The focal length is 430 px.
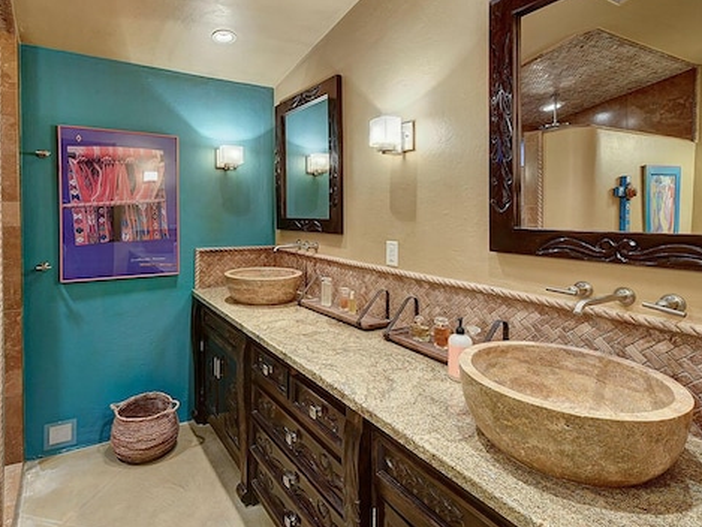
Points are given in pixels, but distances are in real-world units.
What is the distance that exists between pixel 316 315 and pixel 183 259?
3.82ft

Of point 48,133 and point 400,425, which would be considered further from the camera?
point 48,133

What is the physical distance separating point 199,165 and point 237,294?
3.36 feet

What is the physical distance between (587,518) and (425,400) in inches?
20.4

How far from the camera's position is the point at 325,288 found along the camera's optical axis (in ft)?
7.91

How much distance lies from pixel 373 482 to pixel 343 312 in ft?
3.47

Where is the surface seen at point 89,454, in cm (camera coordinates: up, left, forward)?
(-116, 159, 253)

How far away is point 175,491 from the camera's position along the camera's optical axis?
7.23 feet

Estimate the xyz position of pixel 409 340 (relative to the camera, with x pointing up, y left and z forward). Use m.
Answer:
(-0.31, -0.23, 1.73)

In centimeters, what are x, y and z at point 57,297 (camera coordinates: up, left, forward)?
(-20, 175, 250)

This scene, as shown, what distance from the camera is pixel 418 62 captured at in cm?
183

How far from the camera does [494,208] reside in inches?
58.8

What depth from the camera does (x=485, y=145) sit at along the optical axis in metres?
1.54

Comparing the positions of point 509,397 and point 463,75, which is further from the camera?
point 463,75

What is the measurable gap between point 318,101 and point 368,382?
5.84 feet

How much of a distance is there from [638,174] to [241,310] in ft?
6.06

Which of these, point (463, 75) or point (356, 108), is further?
point (356, 108)

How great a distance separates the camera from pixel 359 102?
2.21 meters

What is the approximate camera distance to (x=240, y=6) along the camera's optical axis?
214cm

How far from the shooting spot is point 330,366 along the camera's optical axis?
1.49 metres

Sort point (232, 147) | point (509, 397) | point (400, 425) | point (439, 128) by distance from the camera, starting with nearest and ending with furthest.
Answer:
point (509, 397) → point (400, 425) → point (439, 128) → point (232, 147)

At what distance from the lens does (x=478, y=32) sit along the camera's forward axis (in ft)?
5.14

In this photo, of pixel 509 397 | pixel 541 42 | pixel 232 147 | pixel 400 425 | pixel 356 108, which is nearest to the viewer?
pixel 509 397
